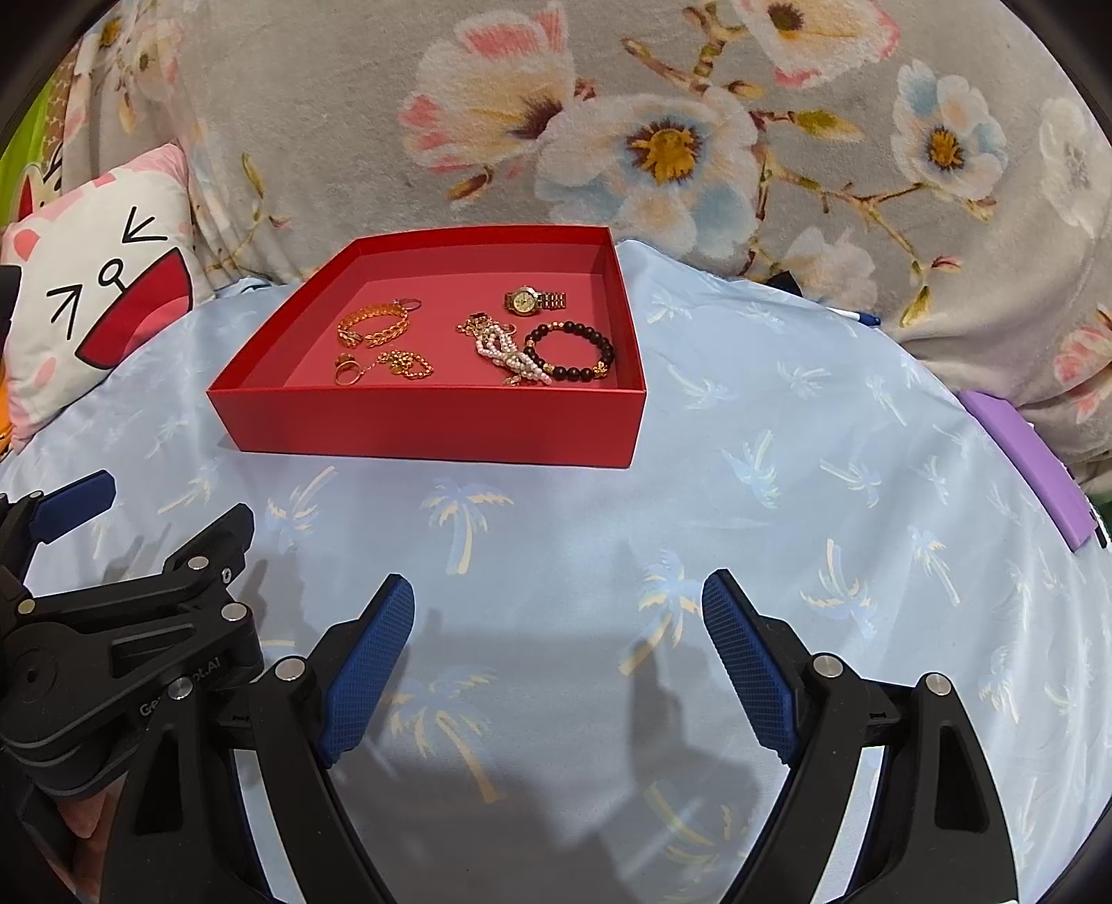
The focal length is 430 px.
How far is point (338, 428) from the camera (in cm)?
20.0
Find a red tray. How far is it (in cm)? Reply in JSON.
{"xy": [276, 397], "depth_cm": 18.5}
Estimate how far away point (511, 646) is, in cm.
14.6
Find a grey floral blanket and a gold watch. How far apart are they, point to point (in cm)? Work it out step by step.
Grey floral blanket: at (472, 101), depth ≈ 29.2 cm
Gold watch: at (522, 302), depth ≈ 31.5 cm
Offset in the image plane ≈ 22.7 cm
Depth offset = 31.5 - 29.2 = 2.3 cm
Straight-line distance = √(offset in the image plane² + depth offset²) = √(22.7² + 2.3²) = 22.8 cm
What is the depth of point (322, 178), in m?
0.353
